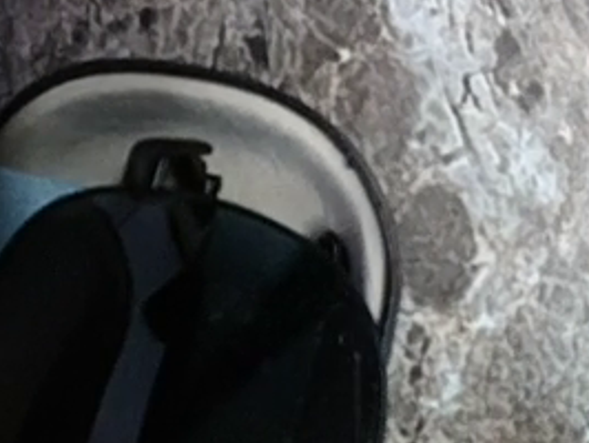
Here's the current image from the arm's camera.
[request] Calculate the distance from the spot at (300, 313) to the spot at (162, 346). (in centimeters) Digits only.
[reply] 1.6
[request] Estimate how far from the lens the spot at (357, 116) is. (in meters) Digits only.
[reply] 0.105
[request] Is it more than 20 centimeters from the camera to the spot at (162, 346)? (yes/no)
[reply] No.
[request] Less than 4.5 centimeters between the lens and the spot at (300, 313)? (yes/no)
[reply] No.
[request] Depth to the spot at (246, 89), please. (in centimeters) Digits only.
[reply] 8.8
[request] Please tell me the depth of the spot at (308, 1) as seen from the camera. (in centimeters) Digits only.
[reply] 10.4
